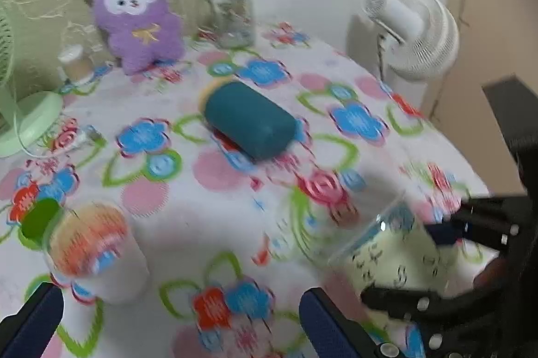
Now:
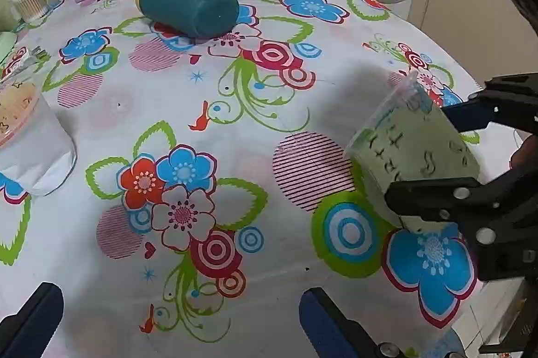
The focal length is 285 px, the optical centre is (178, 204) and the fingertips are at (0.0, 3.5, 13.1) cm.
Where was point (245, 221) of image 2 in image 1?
[294, 347]
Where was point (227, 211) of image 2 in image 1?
[281, 339]
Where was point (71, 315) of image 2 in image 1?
out of view
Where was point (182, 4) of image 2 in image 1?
[249, 128]
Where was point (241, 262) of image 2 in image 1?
out of view
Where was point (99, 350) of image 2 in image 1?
out of view
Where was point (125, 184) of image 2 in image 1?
[197, 309]
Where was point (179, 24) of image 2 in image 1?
[242, 143]
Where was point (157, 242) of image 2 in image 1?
out of view
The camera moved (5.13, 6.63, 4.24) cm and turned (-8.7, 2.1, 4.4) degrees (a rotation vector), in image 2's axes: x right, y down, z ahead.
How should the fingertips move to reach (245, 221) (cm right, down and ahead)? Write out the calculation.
Same point in image 1: (294, 347)
Lens distortion: too large to triangulate
Depth by eye ~ 17.1 cm
Right of the camera = (x - centre x) * depth / focal length = (245 - 178) * 17.1 / 285 = 4.0 cm
Down from the camera = (y - centre y) * depth / focal length = (221 - 204) * 17.1 / 285 = 1.0 cm
Offset = (right, down, depth) - fingertips = (4.0, 1.0, 17.1) - (0.0, 3.5, 13.1) = (4.0, -2.5, 4.0) cm
Between the fingers? no
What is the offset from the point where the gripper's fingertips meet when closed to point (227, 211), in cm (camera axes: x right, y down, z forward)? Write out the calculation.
Same point in image 1: (281, 339)
Lens distortion: too large to triangulate
Depth by eye ~ 17.7 cm
Right of the camera = (x - centre x) * depth / focal length = (227 - 178) * 17.7 / 285 = 3.0 cm
Down from the camera = (y - centre y) * depth / focal length = (211 - 204) * 17.7 / 285 = 0.4 cm
Offset = (right, down, depth) - fingertips = (3.0, 0.4, 17.7) - (0.0, 3.5, 13.1) = (3.0, -3.1, 4.6) cm
Between the fingers? no
